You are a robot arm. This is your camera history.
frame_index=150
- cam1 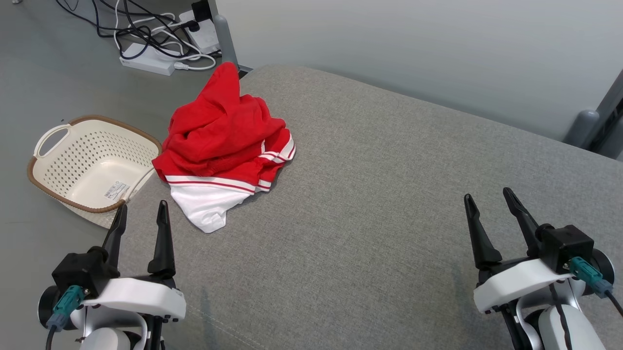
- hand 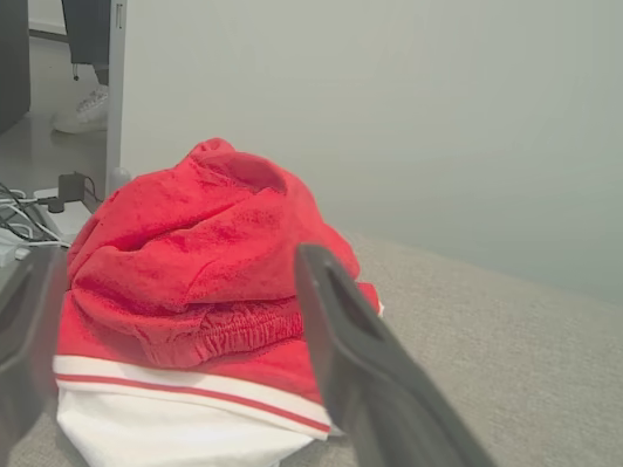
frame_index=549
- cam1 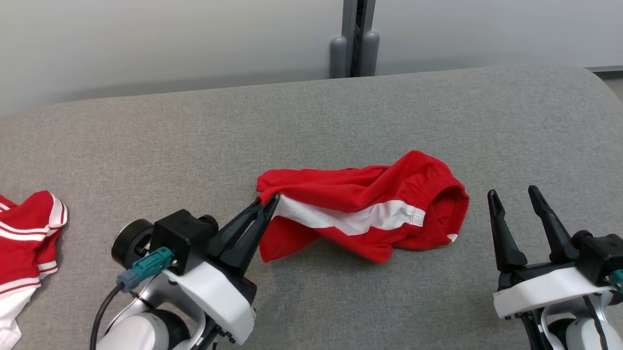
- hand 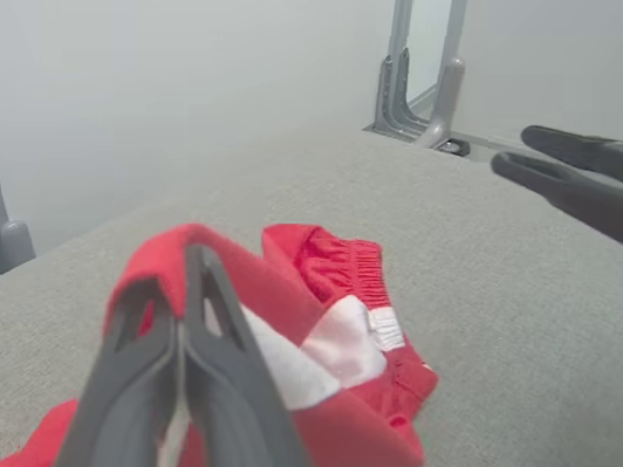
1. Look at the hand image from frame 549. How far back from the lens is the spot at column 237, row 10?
Around 36.1 inches.
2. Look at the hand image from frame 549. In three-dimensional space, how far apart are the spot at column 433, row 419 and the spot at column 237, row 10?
Somewhere around 29.6 inches.
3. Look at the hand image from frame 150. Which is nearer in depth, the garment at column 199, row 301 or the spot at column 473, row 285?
Pretty sure it's the garment at column 199, row 301.
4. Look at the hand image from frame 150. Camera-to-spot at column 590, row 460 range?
13.4 inches or so.
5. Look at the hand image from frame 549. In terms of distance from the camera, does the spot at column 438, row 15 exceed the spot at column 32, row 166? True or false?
True
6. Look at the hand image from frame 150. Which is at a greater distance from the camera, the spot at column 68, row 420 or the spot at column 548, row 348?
The spot at column 548, row 348 is more distant.
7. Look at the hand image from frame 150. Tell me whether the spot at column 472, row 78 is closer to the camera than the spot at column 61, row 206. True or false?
True
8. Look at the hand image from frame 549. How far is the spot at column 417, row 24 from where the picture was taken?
That's 53.9 inches.
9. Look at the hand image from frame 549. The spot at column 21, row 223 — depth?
Around 29.2 inches.
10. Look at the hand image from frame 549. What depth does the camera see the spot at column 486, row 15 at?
Maybe 47.2 inches.
